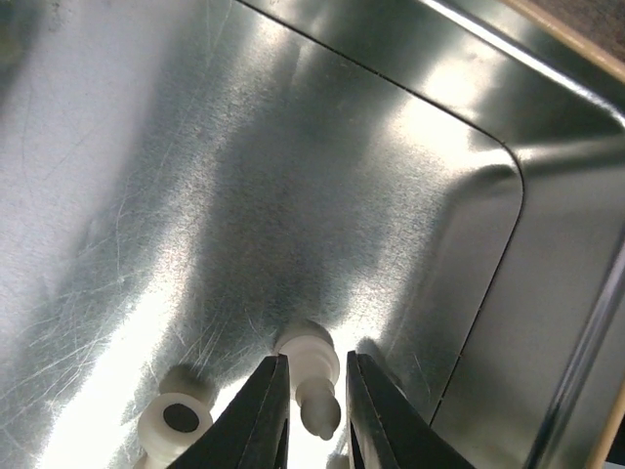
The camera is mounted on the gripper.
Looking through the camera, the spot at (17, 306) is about 10.5 centimeters away.
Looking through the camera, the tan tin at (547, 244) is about 11.1 centimeters away.
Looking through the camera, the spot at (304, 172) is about 11.5 centimeters away.
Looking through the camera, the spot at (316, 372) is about 10.4 centimeters away.
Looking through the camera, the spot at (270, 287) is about 11.6 centimeters away.
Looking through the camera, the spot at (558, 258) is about 10.4 centimeters away.
